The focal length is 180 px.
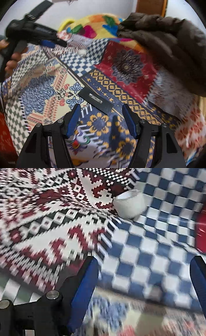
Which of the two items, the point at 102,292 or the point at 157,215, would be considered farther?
the point at 157,215

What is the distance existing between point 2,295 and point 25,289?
0.092 feet

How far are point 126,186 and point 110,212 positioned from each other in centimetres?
3.9

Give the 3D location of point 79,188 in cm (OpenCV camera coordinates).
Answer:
(-3.4, -8.3, 22.7)

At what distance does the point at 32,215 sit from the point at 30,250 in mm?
42

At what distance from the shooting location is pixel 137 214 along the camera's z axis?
19.8 centimetres

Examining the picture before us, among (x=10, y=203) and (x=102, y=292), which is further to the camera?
(x=10, y=203)

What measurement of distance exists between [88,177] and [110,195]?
0.137 feet

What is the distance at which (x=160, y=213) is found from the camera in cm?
20.7

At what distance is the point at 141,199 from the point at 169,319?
0.437 ft

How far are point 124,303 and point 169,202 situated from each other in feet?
0.419

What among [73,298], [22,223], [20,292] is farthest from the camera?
[22,223]

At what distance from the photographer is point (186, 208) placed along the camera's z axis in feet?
0.632

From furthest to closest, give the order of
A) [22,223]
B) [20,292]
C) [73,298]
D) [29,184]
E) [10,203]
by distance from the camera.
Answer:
[29,184] → [10,203] → [22,223] → [20,292] → [73,298]

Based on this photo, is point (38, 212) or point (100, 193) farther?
point (100, 193)

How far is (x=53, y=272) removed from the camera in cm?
16.3

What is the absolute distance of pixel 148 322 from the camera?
149 mm

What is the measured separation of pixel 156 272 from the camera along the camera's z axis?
0.160m

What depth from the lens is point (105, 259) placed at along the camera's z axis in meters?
0.165

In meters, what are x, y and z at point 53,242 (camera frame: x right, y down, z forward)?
(-0.049, -0.008, 0.172)

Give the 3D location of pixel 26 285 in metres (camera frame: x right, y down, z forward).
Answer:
(-0.073, 0.034, 0.159)

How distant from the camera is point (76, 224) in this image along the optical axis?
0.181m

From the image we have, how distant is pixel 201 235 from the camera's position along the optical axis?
208 millimetres
